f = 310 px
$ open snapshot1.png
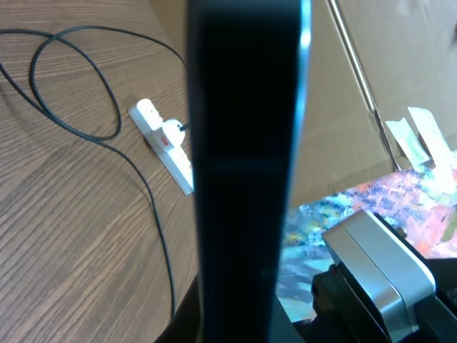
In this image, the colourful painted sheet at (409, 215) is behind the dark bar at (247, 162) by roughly 973 millimeters.
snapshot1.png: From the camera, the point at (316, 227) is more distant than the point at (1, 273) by 807 millimeters.
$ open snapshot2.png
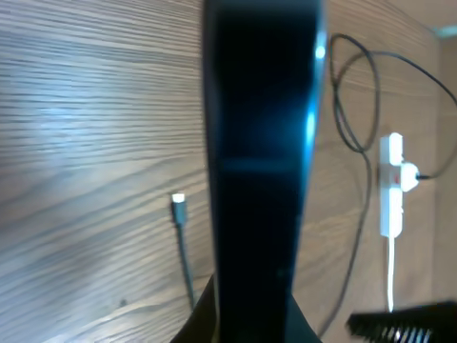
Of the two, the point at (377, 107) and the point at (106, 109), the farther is the point at (377, 107).
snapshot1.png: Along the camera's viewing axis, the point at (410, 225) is 1030 millimeters out.
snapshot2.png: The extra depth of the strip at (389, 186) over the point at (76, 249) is 324 millimeters.
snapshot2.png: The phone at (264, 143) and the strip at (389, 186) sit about 602 millimeters from each other.
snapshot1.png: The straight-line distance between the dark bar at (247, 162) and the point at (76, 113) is 483 millimeters.
